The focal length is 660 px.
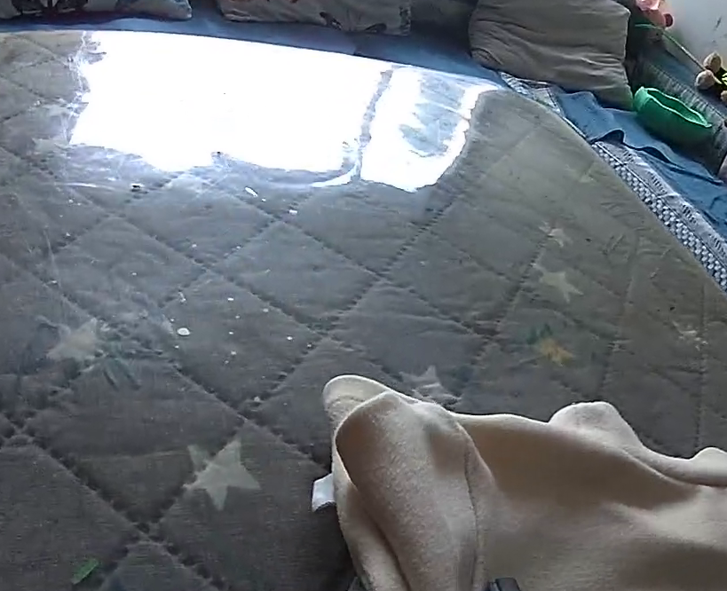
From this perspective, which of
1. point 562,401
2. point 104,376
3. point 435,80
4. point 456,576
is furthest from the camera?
point 435,80

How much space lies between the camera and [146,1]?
138.7cm

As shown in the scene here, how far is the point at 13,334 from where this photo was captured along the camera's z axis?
0.675 feet

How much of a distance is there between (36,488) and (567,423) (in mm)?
163

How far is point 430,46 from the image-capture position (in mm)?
1852

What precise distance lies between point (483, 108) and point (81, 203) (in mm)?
344

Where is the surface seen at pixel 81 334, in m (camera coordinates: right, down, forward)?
(-0.099, 0.010, 0.215)

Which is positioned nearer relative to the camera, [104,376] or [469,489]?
[469,489]

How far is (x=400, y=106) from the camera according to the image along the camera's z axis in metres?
0.458

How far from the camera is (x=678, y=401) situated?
0.285m

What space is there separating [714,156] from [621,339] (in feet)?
6.217

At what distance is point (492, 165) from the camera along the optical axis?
42.7cm

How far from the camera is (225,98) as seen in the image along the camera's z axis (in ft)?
1.270

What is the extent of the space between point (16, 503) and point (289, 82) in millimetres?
344

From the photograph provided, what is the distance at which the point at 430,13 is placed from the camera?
1949 millimetres

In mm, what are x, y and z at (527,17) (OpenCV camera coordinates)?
(500, -930, 1970)

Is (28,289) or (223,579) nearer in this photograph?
(223,579)

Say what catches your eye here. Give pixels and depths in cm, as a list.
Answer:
- quilted table (118, 305): 23.1 cm
- cream garment (606, 502): 18.0 cm
